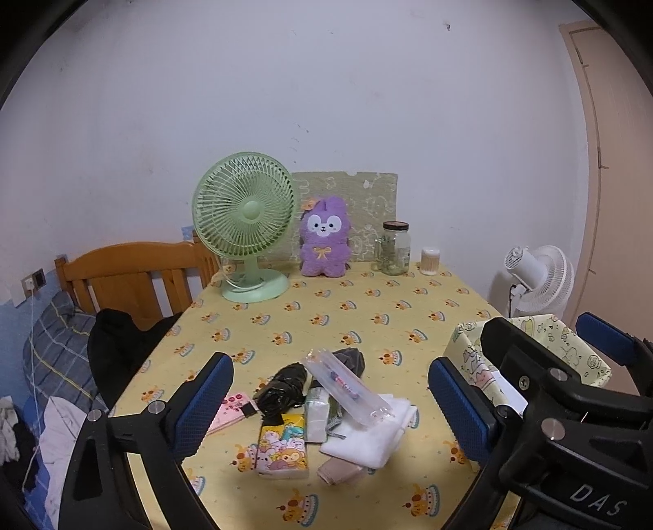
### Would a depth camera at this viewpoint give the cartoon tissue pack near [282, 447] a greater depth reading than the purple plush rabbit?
no

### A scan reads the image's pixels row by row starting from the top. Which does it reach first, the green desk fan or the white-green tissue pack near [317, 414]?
the green desk fan

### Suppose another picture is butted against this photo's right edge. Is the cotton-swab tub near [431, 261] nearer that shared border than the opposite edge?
yes

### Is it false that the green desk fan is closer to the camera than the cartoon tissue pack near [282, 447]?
yes

